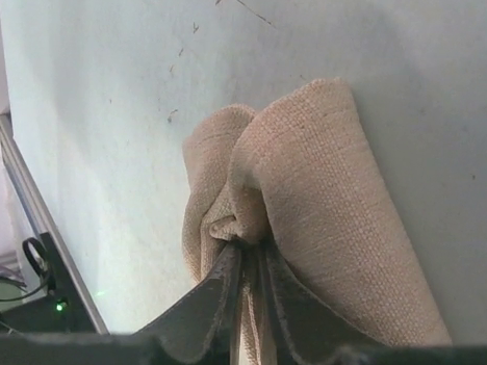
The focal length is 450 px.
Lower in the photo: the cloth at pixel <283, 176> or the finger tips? The finger tips.
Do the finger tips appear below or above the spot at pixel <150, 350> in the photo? Above.
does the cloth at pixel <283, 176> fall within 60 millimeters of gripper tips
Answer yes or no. Yes.
